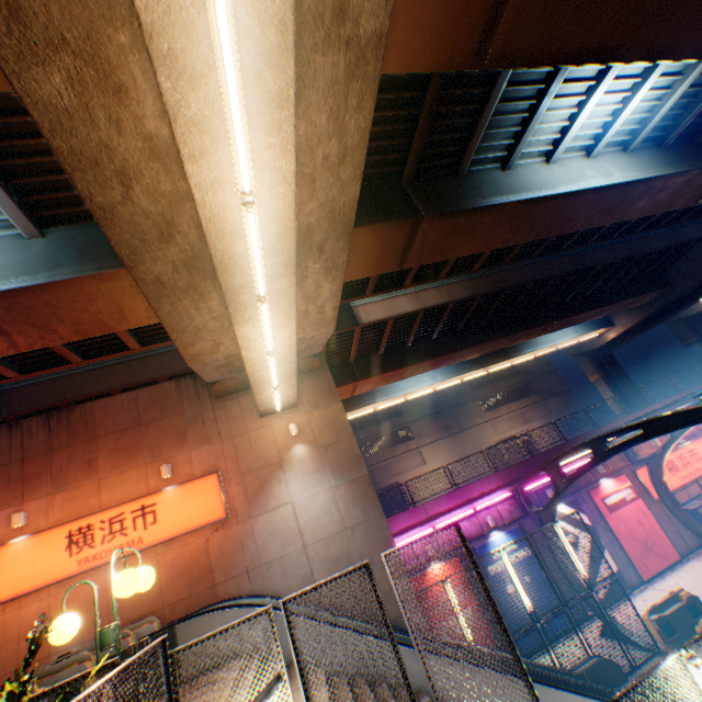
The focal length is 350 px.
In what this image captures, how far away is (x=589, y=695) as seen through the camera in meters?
7.90

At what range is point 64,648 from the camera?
10078 millimetres

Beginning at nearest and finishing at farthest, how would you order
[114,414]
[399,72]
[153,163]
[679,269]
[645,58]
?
1. [153,163]
2. [399,72]
3. [645,58]
4. [114,414]
5. [679,269]

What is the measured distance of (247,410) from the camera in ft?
45.9

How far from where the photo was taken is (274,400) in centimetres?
1282

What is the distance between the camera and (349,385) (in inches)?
750

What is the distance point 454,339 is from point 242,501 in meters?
14.7

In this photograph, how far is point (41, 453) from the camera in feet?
40.4

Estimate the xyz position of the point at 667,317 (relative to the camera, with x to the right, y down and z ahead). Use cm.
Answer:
(2581, -273, 2862)

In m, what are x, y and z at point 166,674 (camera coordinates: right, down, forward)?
(-1.91, 3.35, 3.63)

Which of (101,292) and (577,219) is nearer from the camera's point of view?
(101,292)

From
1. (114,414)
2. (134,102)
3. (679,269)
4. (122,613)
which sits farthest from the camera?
(679,269)

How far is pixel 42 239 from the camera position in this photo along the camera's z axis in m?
7.39

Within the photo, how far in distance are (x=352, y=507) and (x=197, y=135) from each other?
1211 centimetres

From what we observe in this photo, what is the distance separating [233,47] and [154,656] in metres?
6.21

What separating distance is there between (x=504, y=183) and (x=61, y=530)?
57.3 ft

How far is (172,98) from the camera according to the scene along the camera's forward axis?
12.6 ft

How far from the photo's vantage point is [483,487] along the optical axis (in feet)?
59.2

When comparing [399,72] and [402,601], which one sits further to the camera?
[399,72]

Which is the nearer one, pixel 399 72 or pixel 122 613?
pixel 399 72

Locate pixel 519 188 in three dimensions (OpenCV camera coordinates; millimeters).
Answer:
(5014, -4851, 10453)

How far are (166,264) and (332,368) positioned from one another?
13.2 meters

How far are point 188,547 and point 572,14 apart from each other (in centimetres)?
1638
